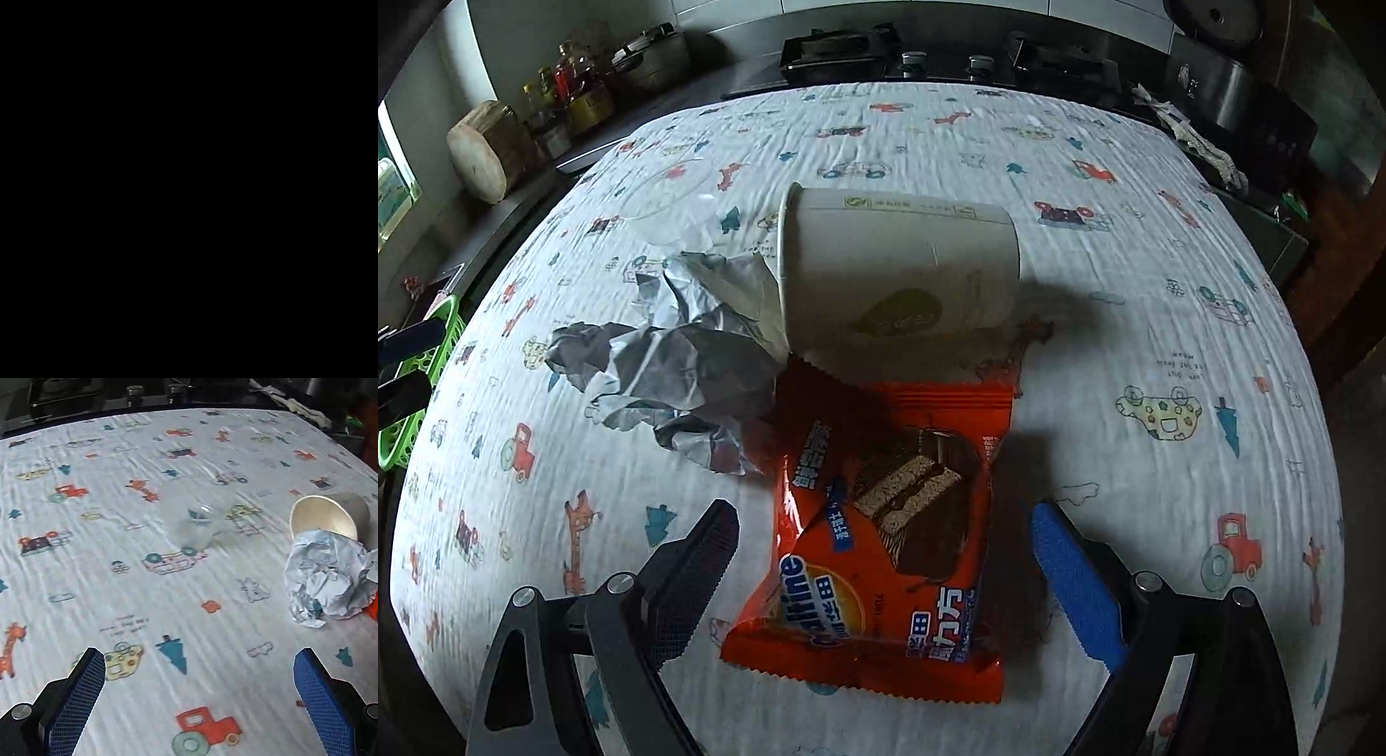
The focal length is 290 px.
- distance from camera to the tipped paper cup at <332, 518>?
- 25.3cm
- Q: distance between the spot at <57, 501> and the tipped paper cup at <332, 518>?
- 29.0cm
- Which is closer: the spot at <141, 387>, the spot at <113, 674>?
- the spot at <113, 674>
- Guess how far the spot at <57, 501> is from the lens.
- 30.0cm
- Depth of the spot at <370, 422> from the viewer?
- 80.8cm
